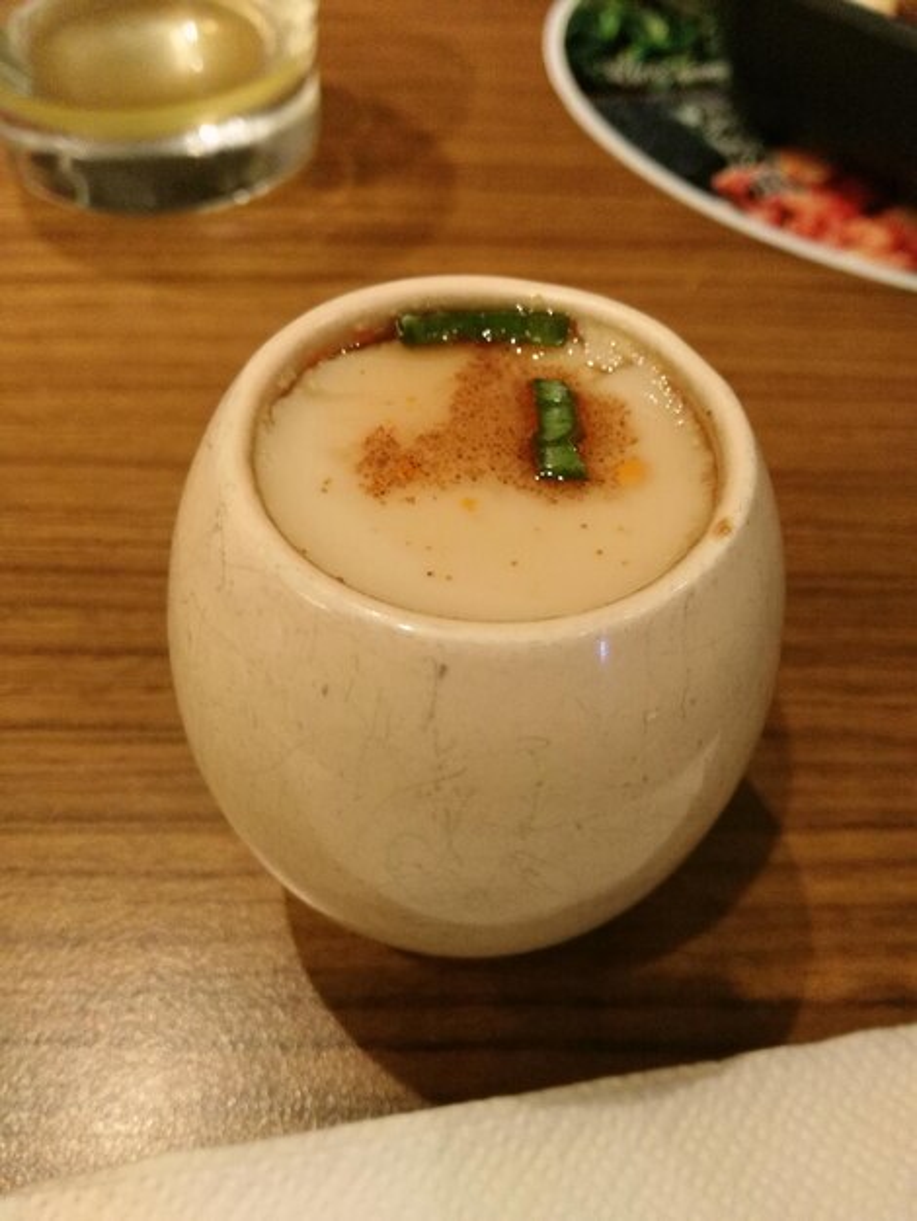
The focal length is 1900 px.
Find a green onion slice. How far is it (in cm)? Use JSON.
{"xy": [484, 326], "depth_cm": 25.6}
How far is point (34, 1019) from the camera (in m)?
0.247
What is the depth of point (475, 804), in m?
0.212
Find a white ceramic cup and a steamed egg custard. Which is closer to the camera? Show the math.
White ceramic cup: pixel (469, 708), depth ≈ 20.7 cm
Steamed egg custard: pixel (488, 469), depth ≈ 24.0 cm
Comparison: 20.7 < 24.0
Closer: white ceramic cup
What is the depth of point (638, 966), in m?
0.255
